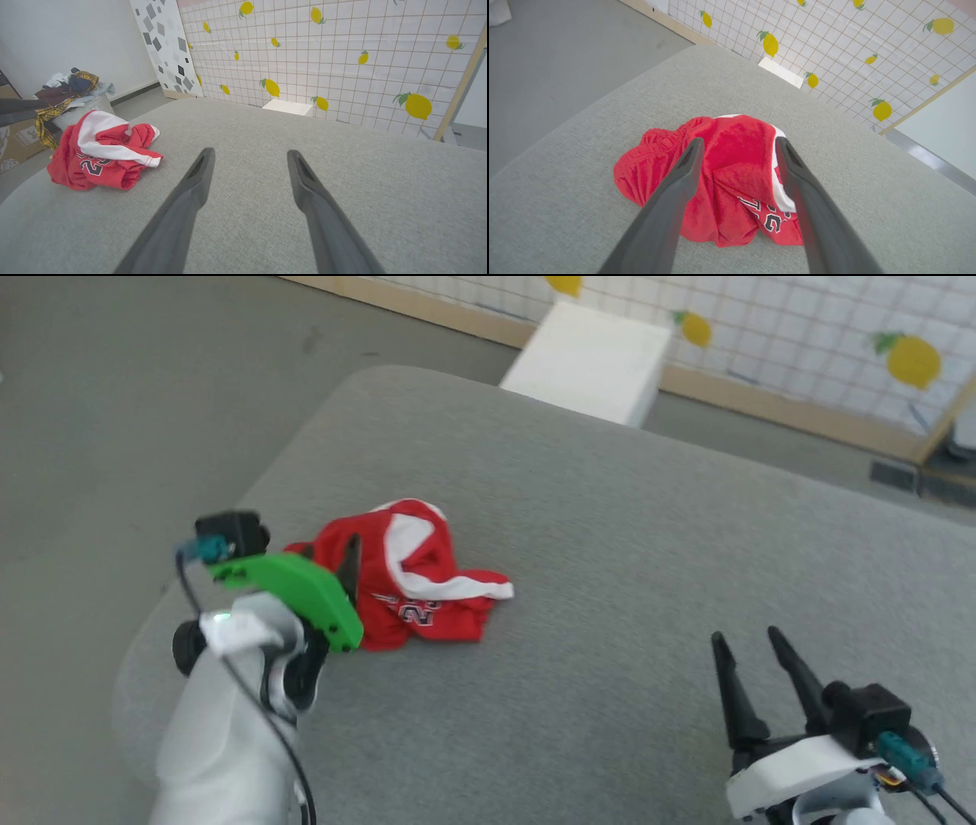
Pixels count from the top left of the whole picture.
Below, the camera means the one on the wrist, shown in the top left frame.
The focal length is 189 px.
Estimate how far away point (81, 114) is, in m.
1.193
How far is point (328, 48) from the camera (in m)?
0.722
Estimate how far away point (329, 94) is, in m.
0.810
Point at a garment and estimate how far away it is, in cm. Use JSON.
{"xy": [98, 152], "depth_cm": 27.0}
